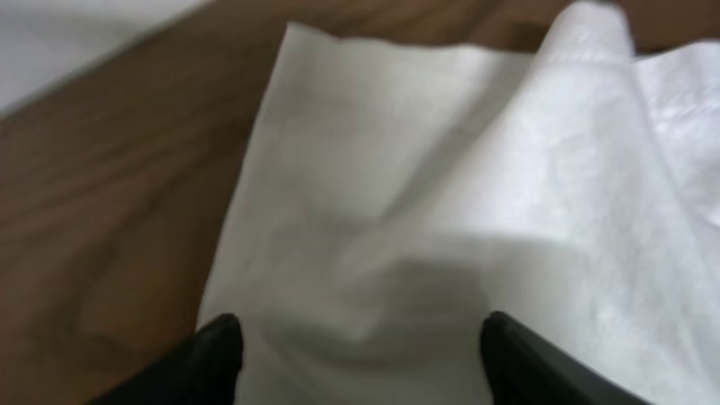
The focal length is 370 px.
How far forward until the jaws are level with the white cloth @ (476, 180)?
about 2.6cm

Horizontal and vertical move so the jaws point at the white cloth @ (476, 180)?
3.4cm right, then 3.2cm up

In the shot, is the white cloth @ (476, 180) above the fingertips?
yes

